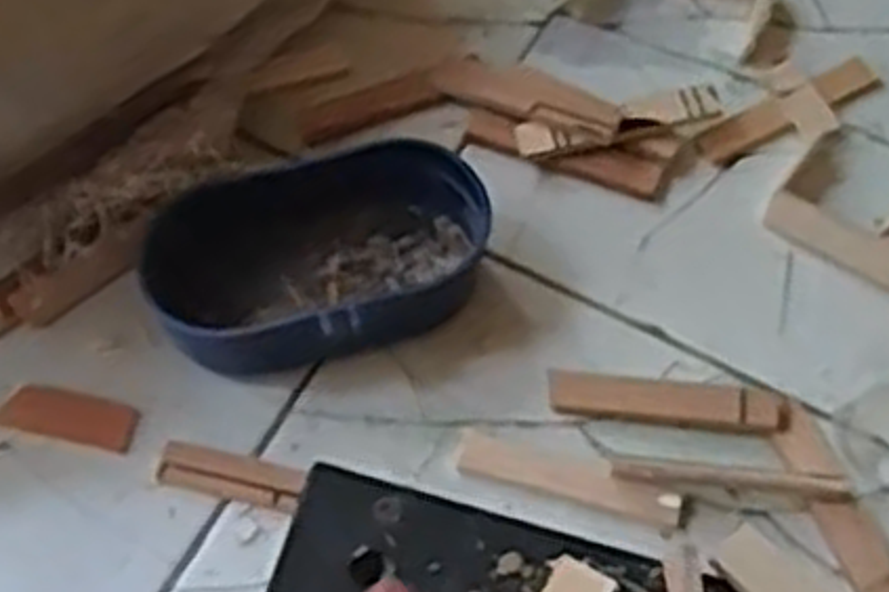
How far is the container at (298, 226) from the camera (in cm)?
66.2
